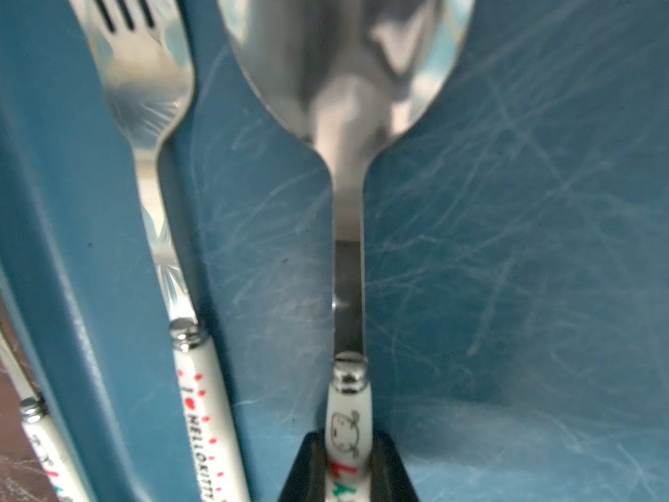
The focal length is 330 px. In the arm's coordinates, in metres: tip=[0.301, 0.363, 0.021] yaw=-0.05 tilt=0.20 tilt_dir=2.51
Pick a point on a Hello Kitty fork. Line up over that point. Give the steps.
Hello Kitty fork: at (145, 80)
Going straight down, the gripper lands at: (352, 451)
Gap right in the image ≈ -0.042 m
Gap up in the image ≈ 0.090 m
Image right, in the arm's axes = (cos(yaw), sin(yaw)) = (cos(-0.05), sin(-0.05)) = (0.999, -0.050)
Image up, in the arm's axes = (-sin(yaw), cos(yaw)) = (0.050, 0.999)
Move = gap right × image right + gap up × image up = -0.042 × (0.999, -0.050) + 0.090 × (0.050, 0.999) = (-0.037, 0.092) m
Target = tip + move = (0.301, 0.363) + (-0.037, 0.092) = (0.264, 0.455) m
Distance to move = √((-0.037)² + 0.092²) = 0.099 m
Lined up already (within 0.02 m)? 0.099 ≥ 0.02, so no
